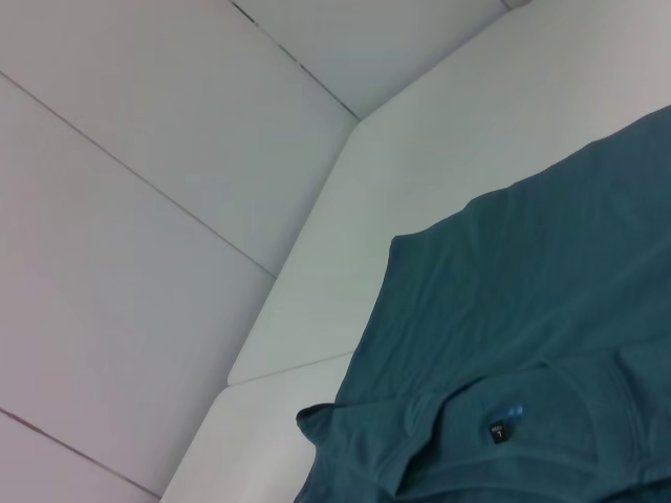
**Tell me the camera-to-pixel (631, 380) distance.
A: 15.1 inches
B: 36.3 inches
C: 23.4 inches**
A

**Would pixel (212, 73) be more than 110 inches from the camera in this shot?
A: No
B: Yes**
A

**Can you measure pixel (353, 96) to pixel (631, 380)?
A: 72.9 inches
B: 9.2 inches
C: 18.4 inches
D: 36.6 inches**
D

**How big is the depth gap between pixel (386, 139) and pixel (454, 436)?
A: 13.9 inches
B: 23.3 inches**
B

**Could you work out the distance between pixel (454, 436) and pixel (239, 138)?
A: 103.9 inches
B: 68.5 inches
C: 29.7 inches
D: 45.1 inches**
C

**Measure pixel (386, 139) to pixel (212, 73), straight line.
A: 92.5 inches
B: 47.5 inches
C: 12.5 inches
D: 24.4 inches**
C

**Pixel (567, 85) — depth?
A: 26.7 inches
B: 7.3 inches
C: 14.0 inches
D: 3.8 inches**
A

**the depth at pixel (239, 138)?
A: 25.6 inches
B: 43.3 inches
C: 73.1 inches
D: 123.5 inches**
B

